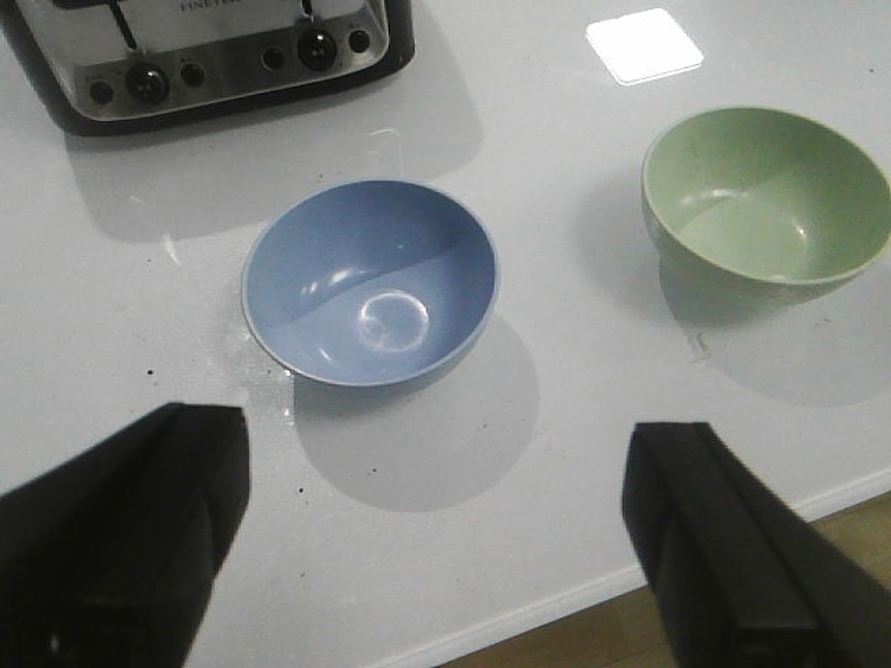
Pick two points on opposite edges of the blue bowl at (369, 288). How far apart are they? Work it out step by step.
True span ~ 13.3 cm
Opposite edges: (242, 283), (497, 283)
Apparent span = 497 - 242 = 255 px
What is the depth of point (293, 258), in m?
0.39
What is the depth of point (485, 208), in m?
0.45
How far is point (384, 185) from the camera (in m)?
0.40
